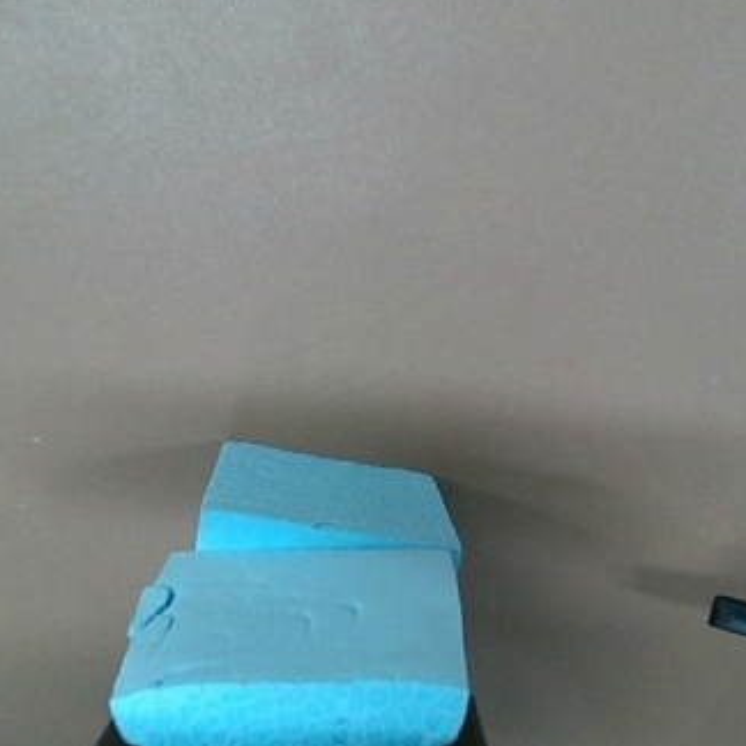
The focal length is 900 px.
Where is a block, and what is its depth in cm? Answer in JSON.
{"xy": [272, 498], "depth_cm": 20.8}
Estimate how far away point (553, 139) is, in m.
0.237
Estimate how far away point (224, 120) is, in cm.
23.1
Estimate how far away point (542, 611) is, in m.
0.266
